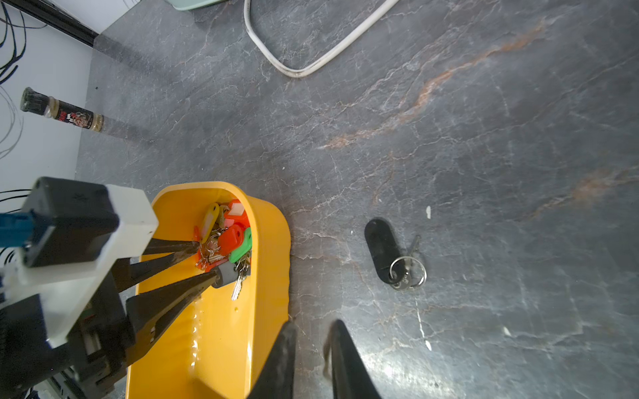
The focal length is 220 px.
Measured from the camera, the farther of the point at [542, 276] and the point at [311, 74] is the point at [311, 74].
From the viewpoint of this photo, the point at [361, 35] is twenty-one centimetres away.
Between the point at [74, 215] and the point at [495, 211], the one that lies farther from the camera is the point at [495, 211].
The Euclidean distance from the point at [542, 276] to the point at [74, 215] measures twenty-six centimetres.
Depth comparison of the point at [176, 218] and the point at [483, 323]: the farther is the point at [176, 218].
